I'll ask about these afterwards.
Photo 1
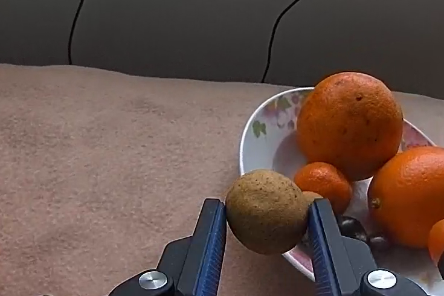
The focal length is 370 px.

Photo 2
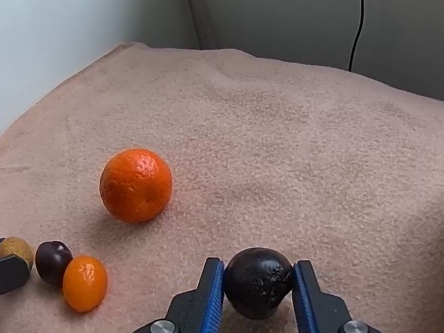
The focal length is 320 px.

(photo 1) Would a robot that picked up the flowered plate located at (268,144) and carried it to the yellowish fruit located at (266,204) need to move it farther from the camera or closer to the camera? closer
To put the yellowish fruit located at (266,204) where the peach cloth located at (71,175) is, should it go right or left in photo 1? left
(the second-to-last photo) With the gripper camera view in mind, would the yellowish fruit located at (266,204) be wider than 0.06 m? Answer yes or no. no
